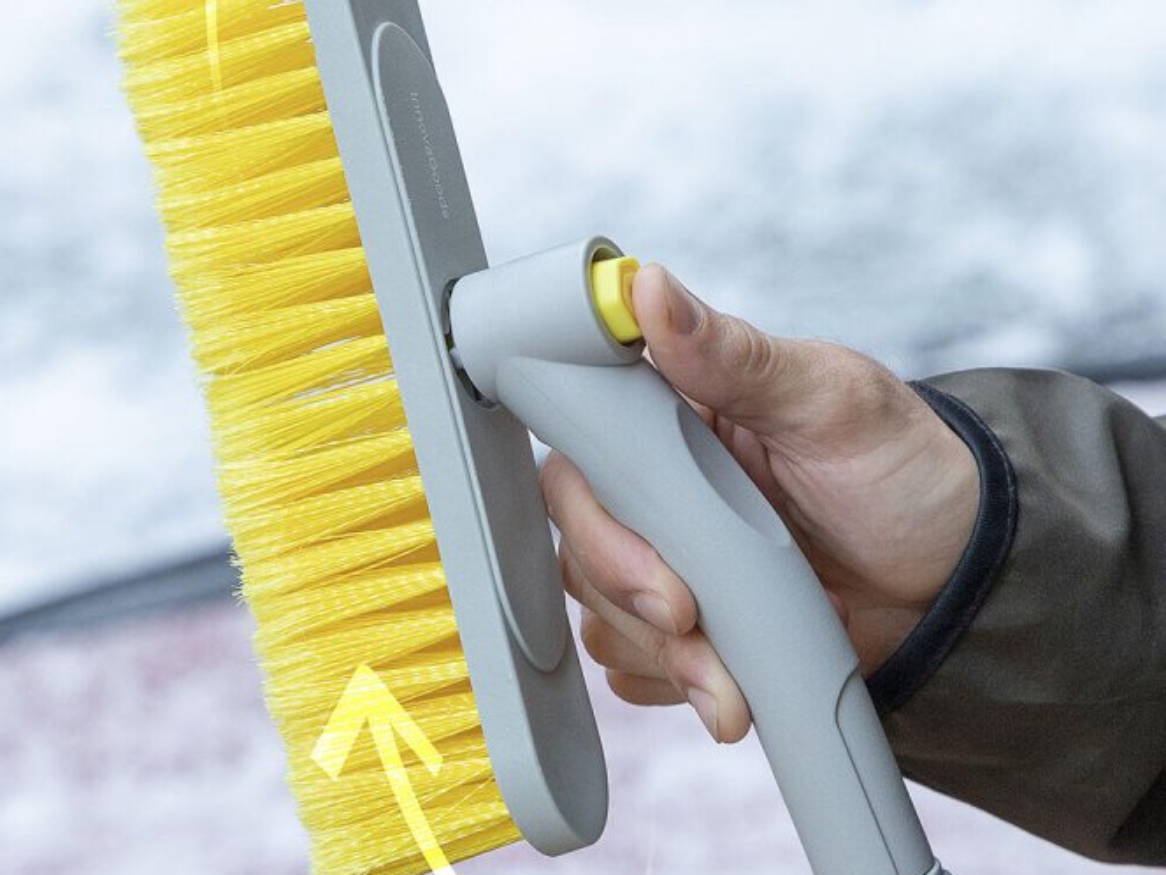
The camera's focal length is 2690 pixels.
(1) Find the real distance, not the image one, between the gray handle grip at (743,610) and the yellow bristle at (302,404).
Solution: About 13 centimeters.
